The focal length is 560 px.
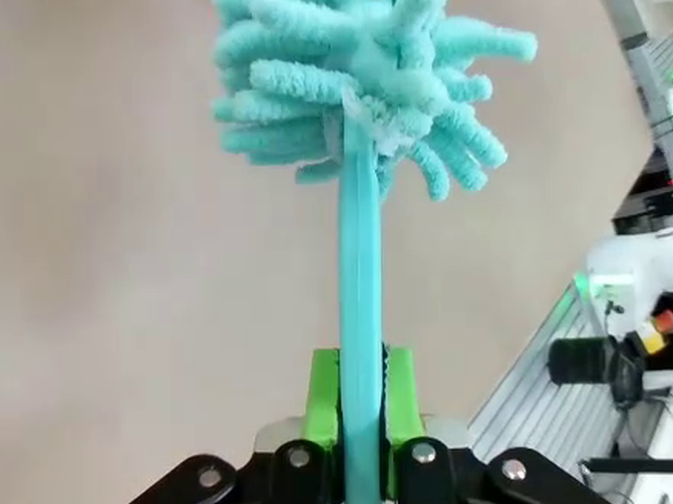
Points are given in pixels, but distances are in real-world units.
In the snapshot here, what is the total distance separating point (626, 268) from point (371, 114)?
97.7cm

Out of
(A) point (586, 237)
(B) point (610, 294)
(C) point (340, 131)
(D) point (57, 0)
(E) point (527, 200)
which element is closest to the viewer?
(C) point (340, 131)

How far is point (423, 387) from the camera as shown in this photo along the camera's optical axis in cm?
45.5

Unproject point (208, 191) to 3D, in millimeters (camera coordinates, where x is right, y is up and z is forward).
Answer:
(-82, 39, 350)

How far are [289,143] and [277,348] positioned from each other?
0.254 meters

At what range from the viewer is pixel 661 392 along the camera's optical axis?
1.084 metres

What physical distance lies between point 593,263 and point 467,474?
3.273 ft

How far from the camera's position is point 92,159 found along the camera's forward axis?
301 mm

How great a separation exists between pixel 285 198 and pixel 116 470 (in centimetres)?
21.3

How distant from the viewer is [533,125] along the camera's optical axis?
647 millimetres

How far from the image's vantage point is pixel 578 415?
0.932m

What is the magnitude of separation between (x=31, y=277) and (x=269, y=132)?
208 millimetres

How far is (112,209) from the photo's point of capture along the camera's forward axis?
0.306 meters

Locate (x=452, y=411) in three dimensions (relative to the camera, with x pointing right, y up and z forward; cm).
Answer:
(10.3, -14.2, 47.6)

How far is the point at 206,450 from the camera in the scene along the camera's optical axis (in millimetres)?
324

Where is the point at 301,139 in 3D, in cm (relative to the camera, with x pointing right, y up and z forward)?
(-0.8, 2.7, 13.2)

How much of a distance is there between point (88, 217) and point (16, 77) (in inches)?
3.68

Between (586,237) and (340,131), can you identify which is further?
(586,237)

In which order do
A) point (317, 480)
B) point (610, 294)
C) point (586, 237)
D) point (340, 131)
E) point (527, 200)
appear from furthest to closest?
point (610, 294), point (586, 237), point (527, 200), point (340, 131), point (317, 480)

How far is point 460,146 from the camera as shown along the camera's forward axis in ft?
0.452

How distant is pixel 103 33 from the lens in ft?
1.019

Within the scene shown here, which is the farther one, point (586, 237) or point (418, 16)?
point (586, 237)

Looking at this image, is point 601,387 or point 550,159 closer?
point 550,159
